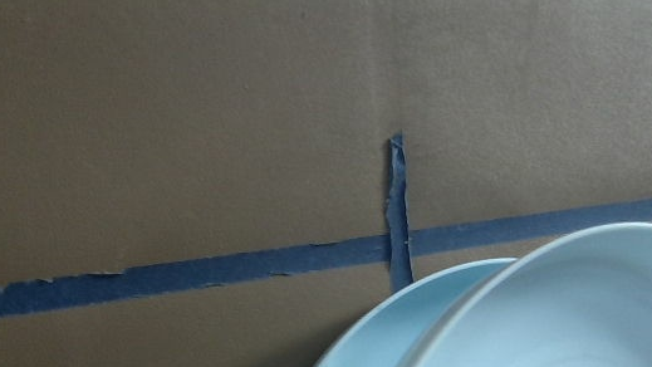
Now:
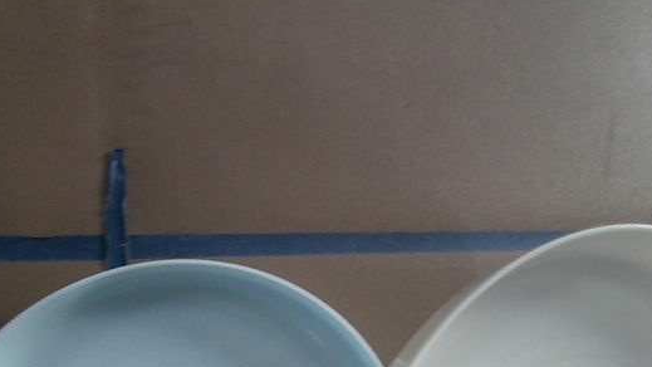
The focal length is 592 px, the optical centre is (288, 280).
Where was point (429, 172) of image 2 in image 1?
out of view
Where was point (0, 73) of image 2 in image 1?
[278, 58]
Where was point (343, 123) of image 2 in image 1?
[607, 82]
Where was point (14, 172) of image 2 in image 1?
[300, 173]
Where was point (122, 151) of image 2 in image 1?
[402, 136]
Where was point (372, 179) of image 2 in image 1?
[633, 142]
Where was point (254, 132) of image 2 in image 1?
[525, 102]
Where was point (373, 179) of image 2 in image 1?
[634, 142]
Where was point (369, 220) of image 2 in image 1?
[630, 189]
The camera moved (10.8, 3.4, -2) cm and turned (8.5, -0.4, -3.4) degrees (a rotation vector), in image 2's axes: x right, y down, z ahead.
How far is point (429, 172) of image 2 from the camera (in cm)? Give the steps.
In image 1: out of view, so can't triangulate
Depth: about 28.0 cm
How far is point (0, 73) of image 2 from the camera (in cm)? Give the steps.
In image 1: (278, 58)
Lens distortion: small
With the camera's turn undone = (278, 58) rotated by (-8.5, 0.4, 3.4) degrees = (293, 153)
Parallax in x = 293 - 0 = 293 px
Pixels from centre = 293 - 288 = 5 px
Depth = (focal length * move right - pixels from centre * move ahead) / parallax = (592 * 10.8 - 5 * (-2)) / 293 = (6393.6 - (-10)) / 293 = 6403.6 / 293 = 21.9 cm
